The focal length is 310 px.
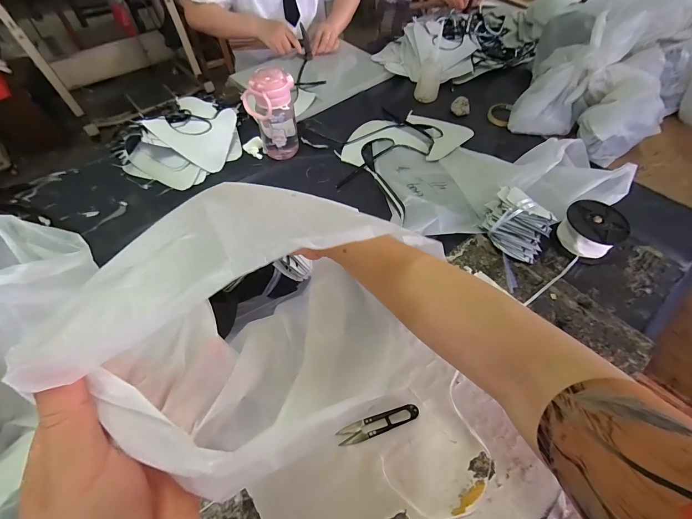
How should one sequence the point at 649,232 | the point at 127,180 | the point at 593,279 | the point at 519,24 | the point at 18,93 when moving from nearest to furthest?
the point at 593,279 < the point at 649,232 < the point at 127,180 < the point at 519,24 < the point at 18,93

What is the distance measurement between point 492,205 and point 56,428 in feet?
1.909

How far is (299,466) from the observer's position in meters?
0.362

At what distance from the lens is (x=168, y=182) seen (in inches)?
26.55

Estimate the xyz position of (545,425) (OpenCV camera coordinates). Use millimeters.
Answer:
(132, 110, 205)

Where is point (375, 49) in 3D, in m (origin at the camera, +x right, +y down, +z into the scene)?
(0.099, -0.710, 1.048)

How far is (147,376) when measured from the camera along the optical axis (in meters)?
0.178

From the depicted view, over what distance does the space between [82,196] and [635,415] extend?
0.897 meters

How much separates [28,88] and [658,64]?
9.108 ft

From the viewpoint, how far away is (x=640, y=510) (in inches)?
6.15

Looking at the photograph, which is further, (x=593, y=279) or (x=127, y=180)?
(x=127, y=180)

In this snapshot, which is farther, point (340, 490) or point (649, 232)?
point (649, 232)

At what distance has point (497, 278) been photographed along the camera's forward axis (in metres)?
0.510

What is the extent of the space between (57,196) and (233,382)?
2.380 ft

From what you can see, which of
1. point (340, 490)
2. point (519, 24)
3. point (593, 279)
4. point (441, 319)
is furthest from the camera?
point (519, 24)

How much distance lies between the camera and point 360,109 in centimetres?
84.1

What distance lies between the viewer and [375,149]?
731mm

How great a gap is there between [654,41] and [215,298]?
44.45 inches

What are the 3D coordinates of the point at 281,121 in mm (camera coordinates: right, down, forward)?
(-131, -283, 633)

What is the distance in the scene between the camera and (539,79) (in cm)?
74.9

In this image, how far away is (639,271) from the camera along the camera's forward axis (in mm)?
523

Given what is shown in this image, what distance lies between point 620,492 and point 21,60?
2.699 metres

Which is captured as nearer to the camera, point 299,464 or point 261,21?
point 299,464
